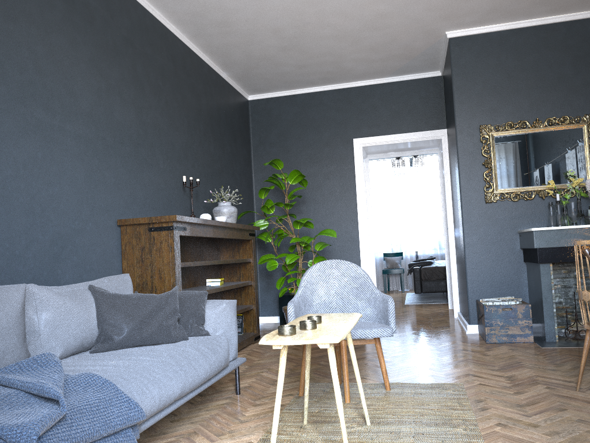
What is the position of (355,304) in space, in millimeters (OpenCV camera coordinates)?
(388, 484, 3296)

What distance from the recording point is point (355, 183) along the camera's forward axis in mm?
6449

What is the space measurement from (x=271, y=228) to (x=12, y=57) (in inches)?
166

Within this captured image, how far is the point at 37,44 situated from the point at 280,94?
4057 mm

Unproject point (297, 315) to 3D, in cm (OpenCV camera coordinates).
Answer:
(2, 52, 312)

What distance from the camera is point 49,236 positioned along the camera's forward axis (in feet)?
9.57

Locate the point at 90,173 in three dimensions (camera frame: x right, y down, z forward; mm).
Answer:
(-1334, -367, 3336)

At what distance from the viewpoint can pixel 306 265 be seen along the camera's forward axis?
656 centimetres

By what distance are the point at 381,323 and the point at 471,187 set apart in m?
2.51

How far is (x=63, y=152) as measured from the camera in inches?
121

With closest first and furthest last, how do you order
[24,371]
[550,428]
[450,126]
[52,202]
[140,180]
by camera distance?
[24,371], [550,428], [52,202], [140,180], [450,126]

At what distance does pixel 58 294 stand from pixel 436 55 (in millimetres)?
4821

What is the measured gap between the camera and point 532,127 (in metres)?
4.91

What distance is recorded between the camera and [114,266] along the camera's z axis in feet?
11.6

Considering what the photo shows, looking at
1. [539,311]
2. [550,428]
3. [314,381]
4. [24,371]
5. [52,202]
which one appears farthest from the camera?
[539,311]

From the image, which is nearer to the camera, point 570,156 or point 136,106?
point 136,106

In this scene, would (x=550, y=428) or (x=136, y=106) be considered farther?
(x=136, y=106)

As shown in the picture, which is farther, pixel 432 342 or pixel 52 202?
pixel 432 342

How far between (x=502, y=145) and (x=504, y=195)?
0.48 m

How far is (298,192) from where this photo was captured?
6.62m

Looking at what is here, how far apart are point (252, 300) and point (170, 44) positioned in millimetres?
2560

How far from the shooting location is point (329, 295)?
10.9ft

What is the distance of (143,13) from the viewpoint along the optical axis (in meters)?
4.16
